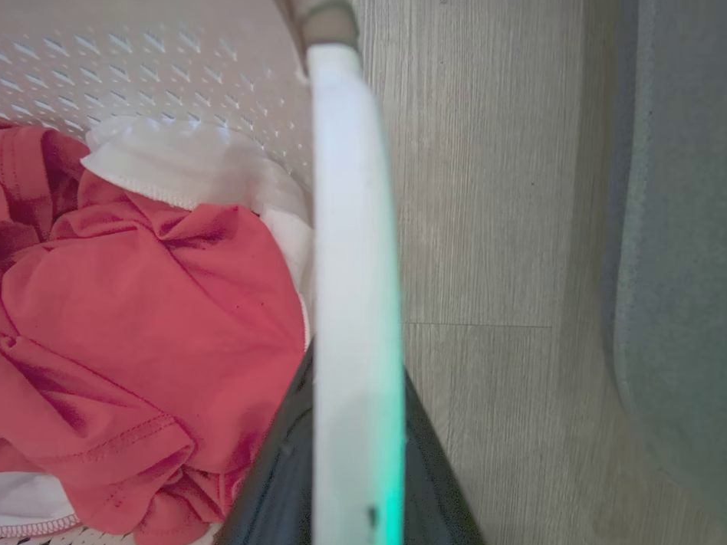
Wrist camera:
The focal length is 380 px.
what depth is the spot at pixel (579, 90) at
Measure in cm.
approx. 31.7 centimetres

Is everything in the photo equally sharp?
No, the pale bar running down the middle and the dark parts at the bottom edge are blurry, while the fabric and floor are clearer.

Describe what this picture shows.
Red and white clothes lie in a pale basket with a perforated side, next to a grey wood-look floor and a grey rounded object, with a blurry pale bar crossing the middle of the view.

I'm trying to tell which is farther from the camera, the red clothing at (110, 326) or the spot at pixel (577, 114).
the spot at pixel (577, 114)

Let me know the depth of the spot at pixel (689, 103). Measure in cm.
approx. 14.0 centimetres

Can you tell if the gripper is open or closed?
It looks closed

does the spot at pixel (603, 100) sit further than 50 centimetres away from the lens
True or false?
false

